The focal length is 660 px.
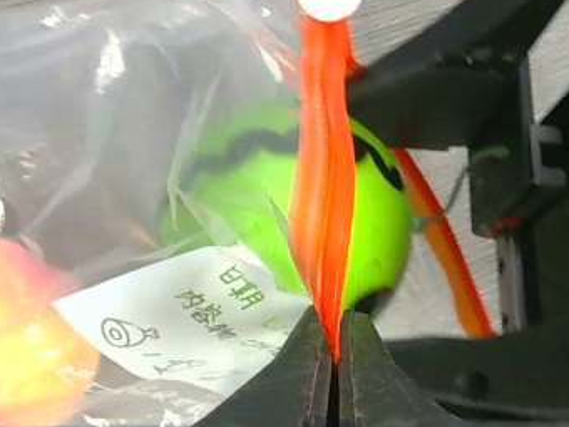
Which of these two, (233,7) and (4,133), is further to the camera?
(233,7)

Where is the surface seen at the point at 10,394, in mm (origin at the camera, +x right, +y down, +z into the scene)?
(-123, 82, 303)

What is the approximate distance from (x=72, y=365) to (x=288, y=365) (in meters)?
0.223

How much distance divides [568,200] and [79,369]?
229 mm

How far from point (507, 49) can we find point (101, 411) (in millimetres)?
240

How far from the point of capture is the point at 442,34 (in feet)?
0.667

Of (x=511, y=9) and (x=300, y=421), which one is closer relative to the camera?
(x=300, y=421)

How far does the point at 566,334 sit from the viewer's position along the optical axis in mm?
140

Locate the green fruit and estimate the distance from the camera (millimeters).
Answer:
(382, 220), 191 millimeters

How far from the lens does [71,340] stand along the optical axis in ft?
0.995

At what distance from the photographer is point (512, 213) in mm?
212

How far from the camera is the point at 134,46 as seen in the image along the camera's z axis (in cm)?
34.0

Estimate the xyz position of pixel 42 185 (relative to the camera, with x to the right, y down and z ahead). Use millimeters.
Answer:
(-115, -13, 325)

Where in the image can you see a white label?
(183, 322)

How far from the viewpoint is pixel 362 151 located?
198 millimetres

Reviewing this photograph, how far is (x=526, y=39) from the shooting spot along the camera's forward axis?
192mm

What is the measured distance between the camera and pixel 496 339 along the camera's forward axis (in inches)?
6.28

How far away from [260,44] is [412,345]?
0.203 metres

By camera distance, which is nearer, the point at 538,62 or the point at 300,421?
the point at 300,421
